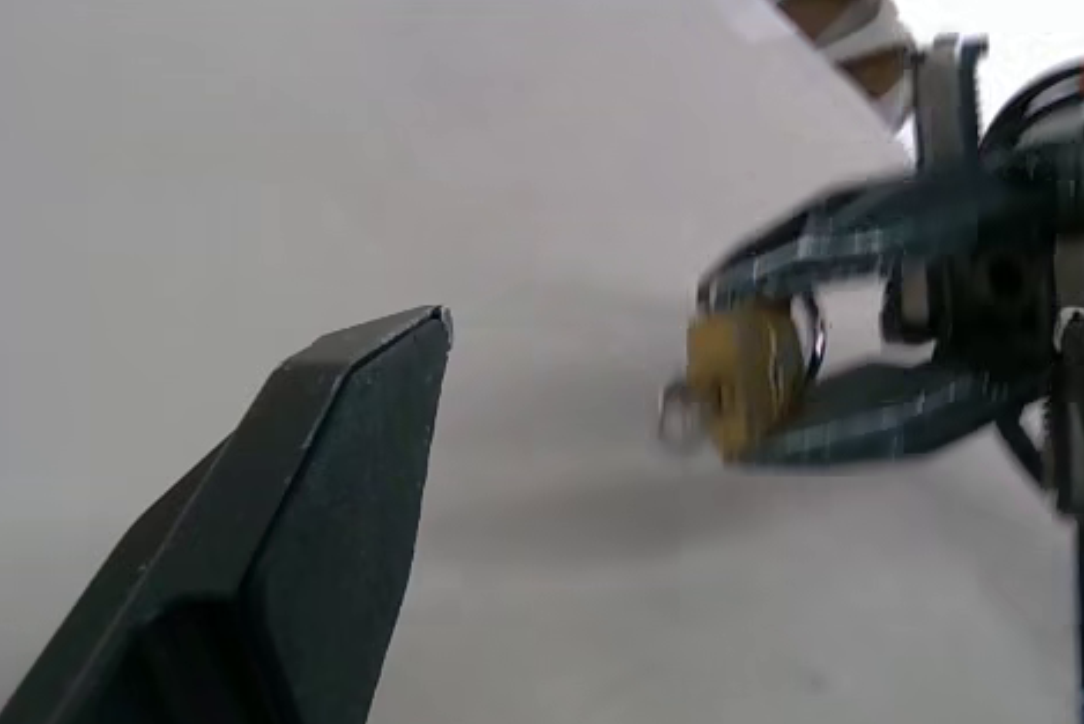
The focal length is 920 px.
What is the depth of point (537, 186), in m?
0.32
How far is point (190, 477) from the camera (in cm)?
6.9
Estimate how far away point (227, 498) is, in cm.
6.5
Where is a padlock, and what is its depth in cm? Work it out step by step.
Pixel: (745, 382)
Endpoints: (696, 412), (792, 312)
Apparent span = √((792 - 696)² + (412 - 312)²) = 139 px
True span ≈ 2.4 cm
Distance from the camera = focal length × true span / apparent span = 920 × 2.4 / 139 = 15.9 cm
